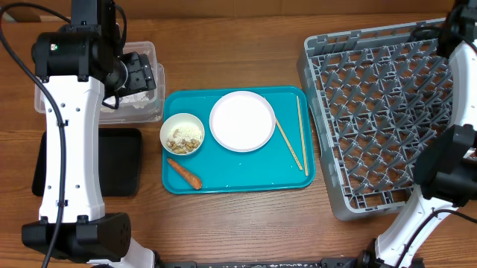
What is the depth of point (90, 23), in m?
0.477
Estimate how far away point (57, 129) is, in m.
0.408
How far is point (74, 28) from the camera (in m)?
0.477
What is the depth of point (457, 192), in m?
0.529
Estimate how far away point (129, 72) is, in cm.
59.2
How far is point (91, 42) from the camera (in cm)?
42.2
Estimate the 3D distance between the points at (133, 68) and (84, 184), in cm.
26.1
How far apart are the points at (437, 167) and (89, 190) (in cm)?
49.1
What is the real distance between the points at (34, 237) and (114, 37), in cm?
29.8
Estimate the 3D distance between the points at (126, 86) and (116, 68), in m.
0.076
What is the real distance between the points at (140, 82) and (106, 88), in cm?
6.4
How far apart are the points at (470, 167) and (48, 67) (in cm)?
61.4
